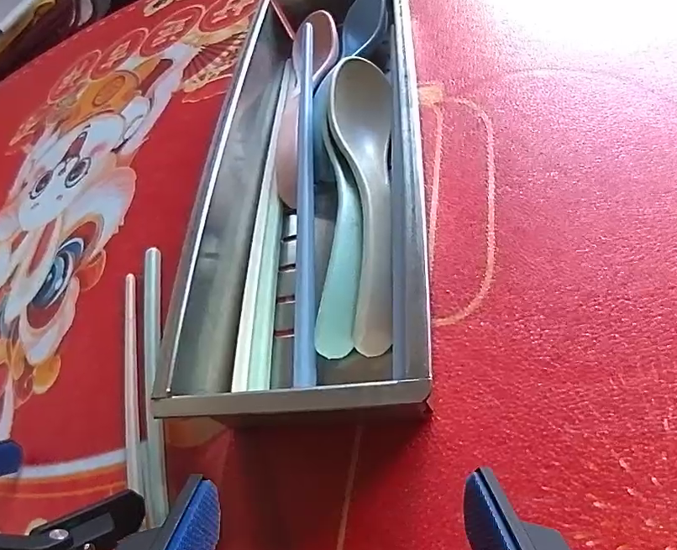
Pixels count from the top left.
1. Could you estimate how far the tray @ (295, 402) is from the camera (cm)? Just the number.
14.9
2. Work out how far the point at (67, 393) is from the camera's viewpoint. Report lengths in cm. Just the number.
24.7
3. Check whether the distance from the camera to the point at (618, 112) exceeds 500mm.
No
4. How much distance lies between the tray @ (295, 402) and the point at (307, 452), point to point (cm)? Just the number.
4.3
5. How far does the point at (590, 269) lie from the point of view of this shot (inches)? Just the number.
7.1
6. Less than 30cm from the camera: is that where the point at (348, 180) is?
Yes
